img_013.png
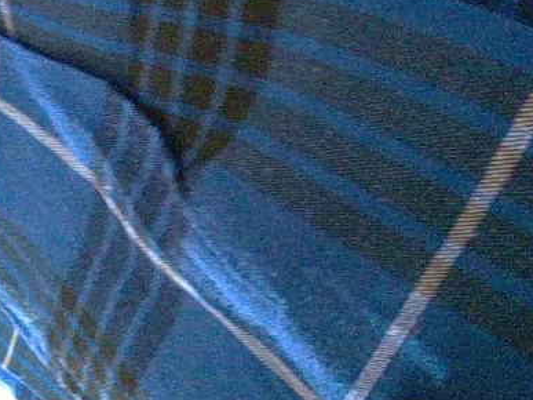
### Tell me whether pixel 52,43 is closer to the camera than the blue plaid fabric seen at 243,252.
No

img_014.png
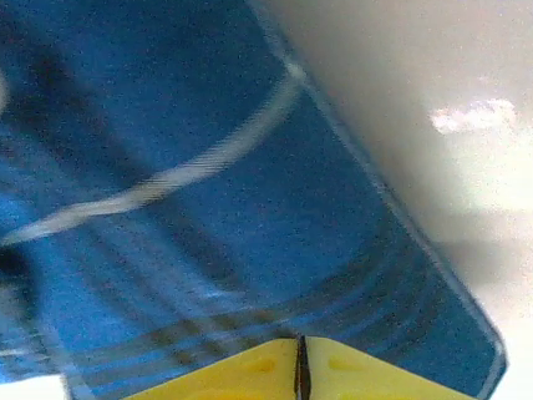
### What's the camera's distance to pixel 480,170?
13.8 centimetres

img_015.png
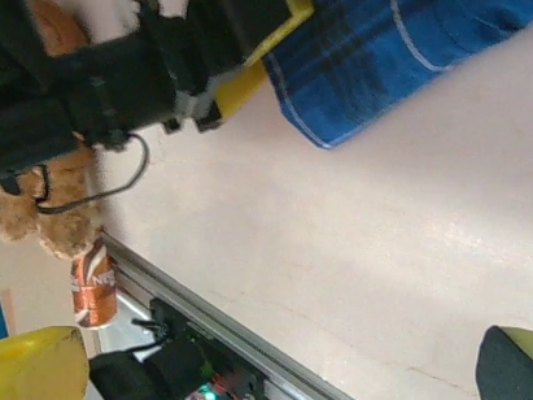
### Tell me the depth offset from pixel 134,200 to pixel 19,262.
12.3 centimetres

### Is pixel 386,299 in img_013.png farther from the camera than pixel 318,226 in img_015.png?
No

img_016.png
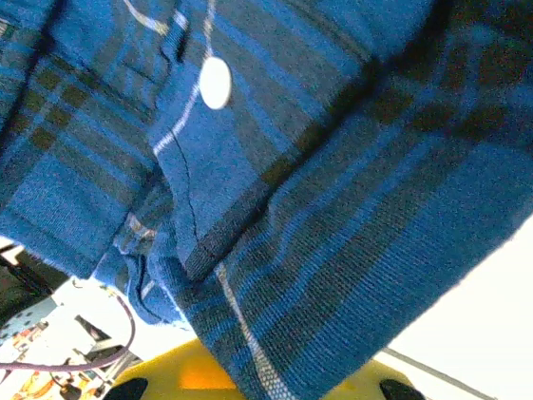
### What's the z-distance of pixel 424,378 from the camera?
21.9 centimetres

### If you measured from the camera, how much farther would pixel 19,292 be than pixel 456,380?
15.8 centimetres

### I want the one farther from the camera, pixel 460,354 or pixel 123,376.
Pixel 460,354

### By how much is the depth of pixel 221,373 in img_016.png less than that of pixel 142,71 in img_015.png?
20.7 centimetres

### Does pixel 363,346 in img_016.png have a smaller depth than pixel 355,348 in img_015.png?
Yes

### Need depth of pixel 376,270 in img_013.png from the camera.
10.8 centimetres

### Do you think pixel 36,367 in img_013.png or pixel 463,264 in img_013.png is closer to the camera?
Pixel 463,264 in img_013.png

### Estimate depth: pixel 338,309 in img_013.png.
11.3 centimetres

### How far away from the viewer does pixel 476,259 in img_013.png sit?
9.9 centimetres

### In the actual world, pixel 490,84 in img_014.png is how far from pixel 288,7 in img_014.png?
5.6 centimetres

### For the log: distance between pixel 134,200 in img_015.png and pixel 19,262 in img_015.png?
24.8 centimetres

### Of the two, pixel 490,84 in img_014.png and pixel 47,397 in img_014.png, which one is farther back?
Pixel 47,397 in img_014.png

